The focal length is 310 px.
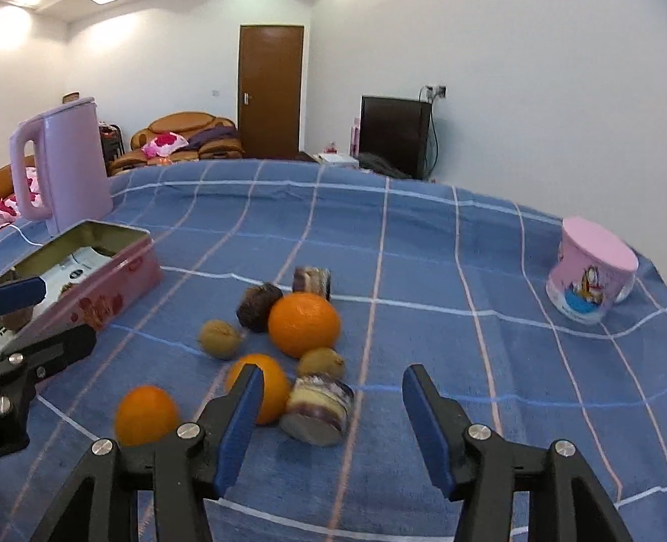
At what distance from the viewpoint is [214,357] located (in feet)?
0.628

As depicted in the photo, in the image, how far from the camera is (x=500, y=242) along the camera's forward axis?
0.336 meters

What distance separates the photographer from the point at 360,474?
5.17 inches

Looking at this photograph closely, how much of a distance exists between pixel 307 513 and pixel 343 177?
0.364m

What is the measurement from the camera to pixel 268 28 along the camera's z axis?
3.194 meters

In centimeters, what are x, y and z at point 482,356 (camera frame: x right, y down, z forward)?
(11.1, 6.2, 20.4)

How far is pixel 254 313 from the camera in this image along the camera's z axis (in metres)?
0.206

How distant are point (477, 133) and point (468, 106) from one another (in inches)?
6.12

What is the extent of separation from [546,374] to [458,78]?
156.5cm

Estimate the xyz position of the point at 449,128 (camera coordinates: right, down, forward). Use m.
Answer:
(0.596, -0.746, 1.404)

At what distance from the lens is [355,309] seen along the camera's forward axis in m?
0.249

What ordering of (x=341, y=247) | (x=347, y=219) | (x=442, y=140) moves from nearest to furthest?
(x=341, y=247) → (x=347, y=219) → (x=442, y=140)

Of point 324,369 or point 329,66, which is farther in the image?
point 329,66

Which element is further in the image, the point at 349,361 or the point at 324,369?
the point at 349,361

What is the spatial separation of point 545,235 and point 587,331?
141 millimetres

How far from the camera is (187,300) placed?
0.800 ft

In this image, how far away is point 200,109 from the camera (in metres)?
3.470

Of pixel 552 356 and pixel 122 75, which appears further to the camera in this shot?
pixel 122 75

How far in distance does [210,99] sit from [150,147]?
1221mm

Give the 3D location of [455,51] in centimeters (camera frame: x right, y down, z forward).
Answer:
(62.1, -113.7, 119.9)

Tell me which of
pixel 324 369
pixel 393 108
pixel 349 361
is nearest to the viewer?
pixel 324 369

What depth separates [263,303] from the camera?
207 millimetres

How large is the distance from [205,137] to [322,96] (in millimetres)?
1425
